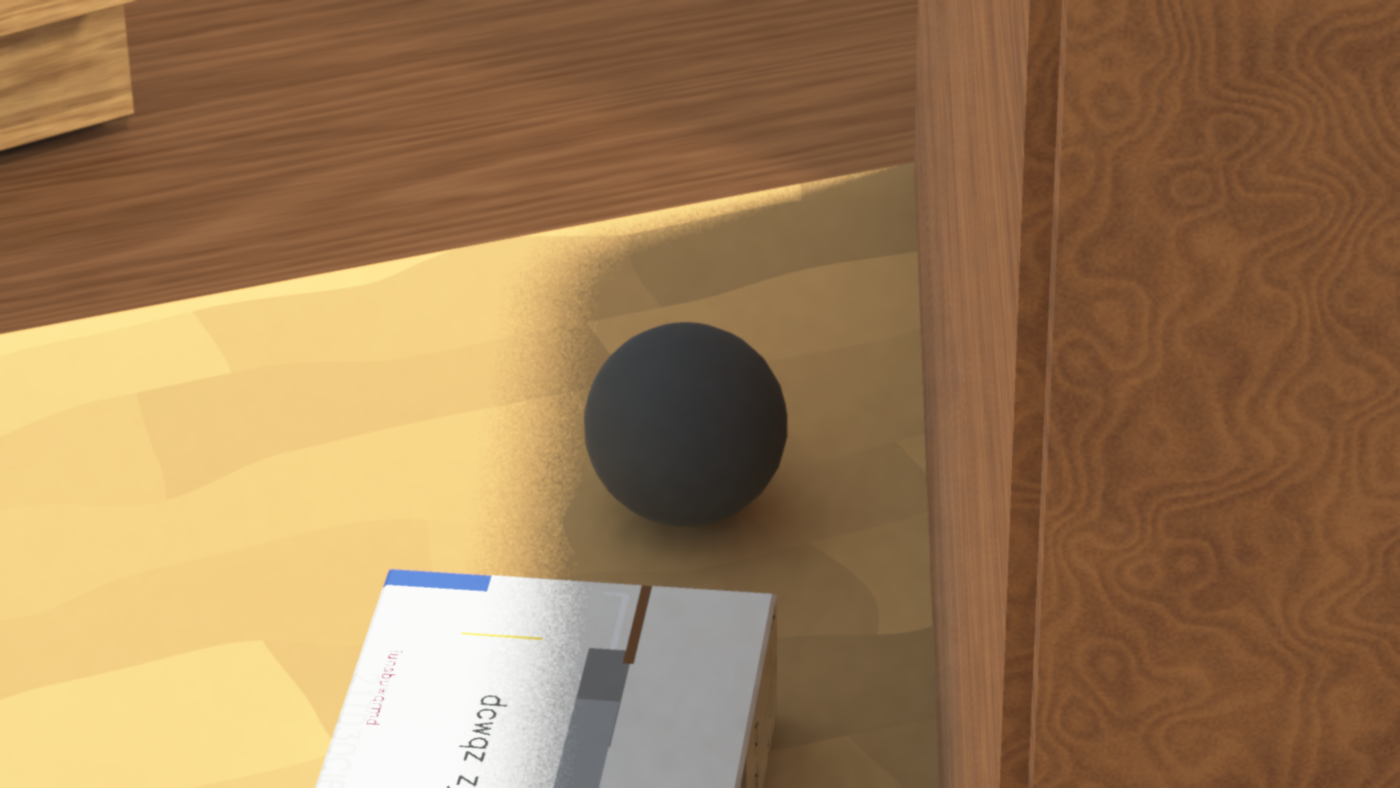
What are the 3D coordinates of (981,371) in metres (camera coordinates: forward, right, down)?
(0.549, 0.039, -0.003)

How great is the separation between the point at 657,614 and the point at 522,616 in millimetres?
24

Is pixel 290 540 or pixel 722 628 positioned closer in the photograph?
pixel 722 628

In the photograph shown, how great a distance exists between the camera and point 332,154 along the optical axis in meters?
2.524

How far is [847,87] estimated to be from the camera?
2.593 m

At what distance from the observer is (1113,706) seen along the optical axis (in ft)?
1.554

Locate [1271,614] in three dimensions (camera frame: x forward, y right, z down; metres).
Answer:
(0.466, 0.067, 0.026)

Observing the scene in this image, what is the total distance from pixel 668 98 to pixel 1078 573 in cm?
213.1

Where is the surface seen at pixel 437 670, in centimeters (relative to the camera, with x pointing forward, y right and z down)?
(69.9, -4.6, 4.8)

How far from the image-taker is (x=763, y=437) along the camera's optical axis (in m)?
0.767

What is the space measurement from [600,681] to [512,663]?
16 millimetres

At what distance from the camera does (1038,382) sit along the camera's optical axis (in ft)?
1.509

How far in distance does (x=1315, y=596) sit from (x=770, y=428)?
1.017ft

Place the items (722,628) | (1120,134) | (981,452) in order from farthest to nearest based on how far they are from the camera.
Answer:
(722,628) → (981,452) → (1120,134)

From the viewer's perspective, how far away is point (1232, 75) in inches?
16.86

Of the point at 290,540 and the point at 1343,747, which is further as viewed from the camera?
the point at 290,540

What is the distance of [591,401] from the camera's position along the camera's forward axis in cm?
77.3

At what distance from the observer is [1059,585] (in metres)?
0.464

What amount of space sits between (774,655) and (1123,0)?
31.1 cm

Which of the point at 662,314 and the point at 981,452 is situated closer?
the point at 981,452

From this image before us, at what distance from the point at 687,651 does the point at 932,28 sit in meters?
0.146

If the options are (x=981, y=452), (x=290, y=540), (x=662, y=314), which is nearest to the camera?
(x=981, y=452)

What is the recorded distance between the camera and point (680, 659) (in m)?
0.701
